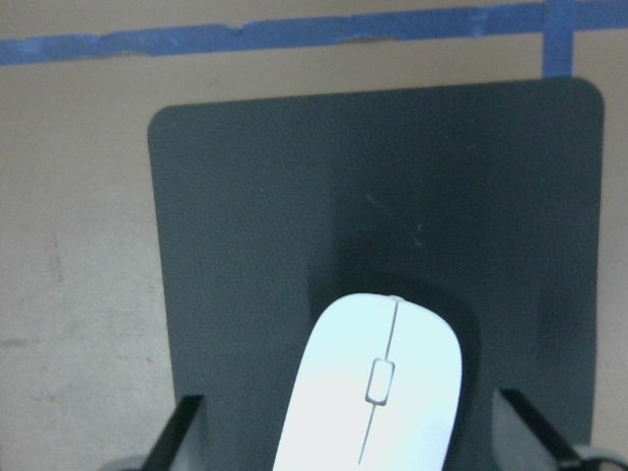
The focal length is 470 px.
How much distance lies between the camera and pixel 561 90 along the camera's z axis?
16.5 cm

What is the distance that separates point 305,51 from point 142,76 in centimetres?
6.3

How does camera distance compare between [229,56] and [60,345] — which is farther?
[60,345]

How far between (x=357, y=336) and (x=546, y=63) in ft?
0.381

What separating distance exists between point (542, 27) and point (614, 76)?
3.0 cm

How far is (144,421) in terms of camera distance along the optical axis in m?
0.203

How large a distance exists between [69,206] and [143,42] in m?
0.072

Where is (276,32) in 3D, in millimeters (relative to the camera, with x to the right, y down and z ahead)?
(-14, -74, 172)

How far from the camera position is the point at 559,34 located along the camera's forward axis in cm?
16.2

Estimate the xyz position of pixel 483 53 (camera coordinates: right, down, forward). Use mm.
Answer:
(60, -64, 166)

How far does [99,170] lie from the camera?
0.615 ft

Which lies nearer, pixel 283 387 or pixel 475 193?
pixel 475 193

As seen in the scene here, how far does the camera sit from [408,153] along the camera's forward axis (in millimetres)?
173

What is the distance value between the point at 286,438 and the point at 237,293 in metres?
0.057

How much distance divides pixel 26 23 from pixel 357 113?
133 millimetres

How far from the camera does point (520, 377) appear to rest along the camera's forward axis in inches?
7.17

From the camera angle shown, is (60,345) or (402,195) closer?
(402,195)

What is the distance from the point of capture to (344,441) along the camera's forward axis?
167 mm

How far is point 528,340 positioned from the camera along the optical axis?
180 millimetres

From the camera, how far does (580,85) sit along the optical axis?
16.4 centimetres

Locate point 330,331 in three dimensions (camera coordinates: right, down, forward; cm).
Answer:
(0.6, 3.4, 16.8)
